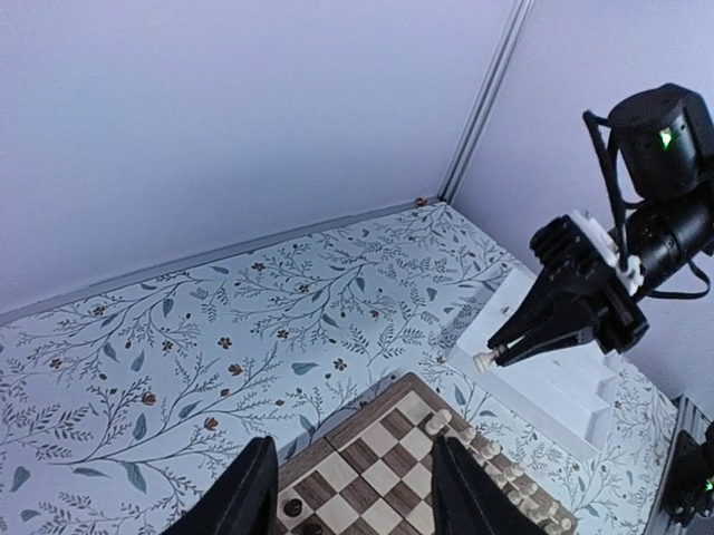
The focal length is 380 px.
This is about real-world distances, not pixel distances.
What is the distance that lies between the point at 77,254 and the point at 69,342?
0.118 metres

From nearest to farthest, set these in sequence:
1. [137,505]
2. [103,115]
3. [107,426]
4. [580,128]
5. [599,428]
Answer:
[137,505] < [107,426] < [103,115] < [599,428] < [580,128]

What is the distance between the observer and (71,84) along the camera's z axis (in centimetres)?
28.8

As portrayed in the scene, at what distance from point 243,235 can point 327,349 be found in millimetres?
244

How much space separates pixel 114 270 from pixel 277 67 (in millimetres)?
354

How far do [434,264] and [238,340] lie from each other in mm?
370

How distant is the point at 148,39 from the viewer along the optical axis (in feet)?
1.033

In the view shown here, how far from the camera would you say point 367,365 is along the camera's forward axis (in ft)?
1.527

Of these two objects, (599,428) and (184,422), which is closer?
(184,422)

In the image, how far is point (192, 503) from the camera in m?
0.284

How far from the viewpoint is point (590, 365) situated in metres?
0.540

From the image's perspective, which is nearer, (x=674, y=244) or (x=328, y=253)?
(x=674, y=244)

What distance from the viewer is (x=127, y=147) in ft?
1.238

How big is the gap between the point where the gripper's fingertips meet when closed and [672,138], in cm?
24.7

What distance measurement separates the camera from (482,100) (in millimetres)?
754

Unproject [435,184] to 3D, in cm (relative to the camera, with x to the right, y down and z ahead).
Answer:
(19.4, -18.5, 87.8)

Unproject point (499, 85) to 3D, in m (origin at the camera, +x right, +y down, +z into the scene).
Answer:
(0.319, -0.388, 0.732)

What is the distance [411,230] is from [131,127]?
52.5cm

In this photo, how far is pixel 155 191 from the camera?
0.438 meters

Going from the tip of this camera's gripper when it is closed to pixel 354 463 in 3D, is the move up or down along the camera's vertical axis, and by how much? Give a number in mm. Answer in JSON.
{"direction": "down", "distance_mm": 144}

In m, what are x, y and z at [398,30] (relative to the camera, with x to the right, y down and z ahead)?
(0.070, -0.359, 0.513)

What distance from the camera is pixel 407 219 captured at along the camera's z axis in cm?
76.0

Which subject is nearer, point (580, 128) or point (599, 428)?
point (599, 428)

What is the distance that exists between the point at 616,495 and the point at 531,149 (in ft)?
2.179

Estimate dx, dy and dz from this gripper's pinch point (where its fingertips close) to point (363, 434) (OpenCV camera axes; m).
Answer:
(0.009, 0.125, 0.270)

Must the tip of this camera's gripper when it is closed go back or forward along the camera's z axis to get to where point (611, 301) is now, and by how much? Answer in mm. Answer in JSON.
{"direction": "forward", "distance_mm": 112}

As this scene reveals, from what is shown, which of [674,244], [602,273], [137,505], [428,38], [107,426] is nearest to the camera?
[602,273]
